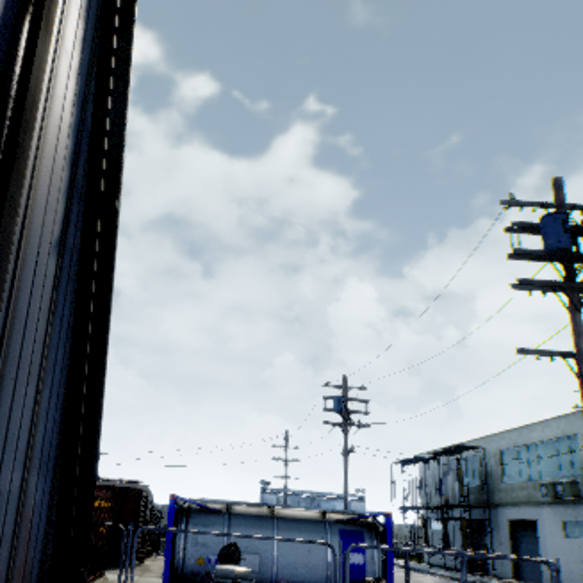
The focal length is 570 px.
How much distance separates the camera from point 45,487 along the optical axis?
6.14m

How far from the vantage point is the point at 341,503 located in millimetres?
64253

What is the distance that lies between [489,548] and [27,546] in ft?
150

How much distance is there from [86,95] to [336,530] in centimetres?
1501

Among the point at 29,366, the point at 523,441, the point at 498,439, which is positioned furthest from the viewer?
the point at 498,439

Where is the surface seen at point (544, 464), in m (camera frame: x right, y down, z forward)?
(15.53, 11.22, 39.43)

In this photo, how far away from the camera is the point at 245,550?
55.3 feet

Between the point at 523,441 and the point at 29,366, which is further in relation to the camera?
the point at 523,441

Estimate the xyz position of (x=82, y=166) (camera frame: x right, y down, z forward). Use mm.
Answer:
(-2770, -1627, 7215)

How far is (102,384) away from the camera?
7587 mm

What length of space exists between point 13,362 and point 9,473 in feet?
3.49

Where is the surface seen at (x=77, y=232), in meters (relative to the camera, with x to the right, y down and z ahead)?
(-2.82, -0.76, 7.10)

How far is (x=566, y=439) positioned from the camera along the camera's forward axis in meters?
37.5

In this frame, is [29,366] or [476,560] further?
[476,560]

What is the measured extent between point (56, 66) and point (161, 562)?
92.1ft

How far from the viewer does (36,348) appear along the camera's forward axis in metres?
5.54

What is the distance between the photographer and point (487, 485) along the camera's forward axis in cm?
4410

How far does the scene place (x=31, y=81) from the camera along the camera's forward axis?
4.48 m

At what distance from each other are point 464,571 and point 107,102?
1280 cm

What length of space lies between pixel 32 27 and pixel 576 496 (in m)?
37.9

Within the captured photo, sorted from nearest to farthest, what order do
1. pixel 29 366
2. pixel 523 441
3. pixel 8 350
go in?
pixel 8 350 → pixel 29 366 → pixel 523 441

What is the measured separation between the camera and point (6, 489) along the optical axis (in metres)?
4.79

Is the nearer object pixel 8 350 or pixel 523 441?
pixel 8 350
